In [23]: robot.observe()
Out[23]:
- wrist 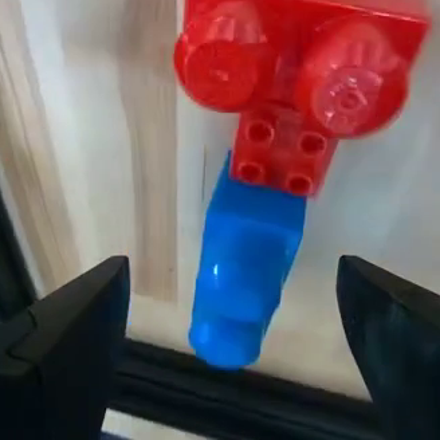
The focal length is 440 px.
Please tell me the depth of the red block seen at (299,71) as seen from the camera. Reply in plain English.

The camera is 10.9 centimetres from the red block seen at (299,71).

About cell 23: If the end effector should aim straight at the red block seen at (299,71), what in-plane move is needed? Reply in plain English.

The move is 1.5 centimetres to the right and 4.9 centimetres up.

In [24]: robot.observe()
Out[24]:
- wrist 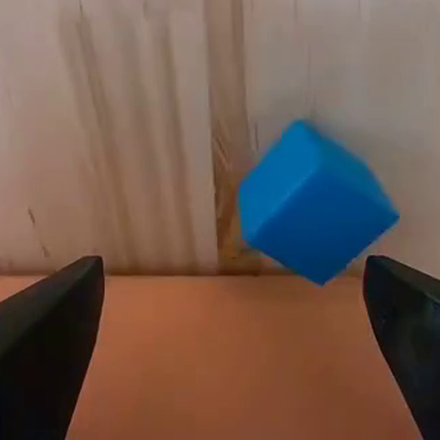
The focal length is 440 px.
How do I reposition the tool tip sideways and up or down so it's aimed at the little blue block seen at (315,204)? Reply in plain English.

Slide 2.0 centimetres to the right and 1.7 centimetres up.

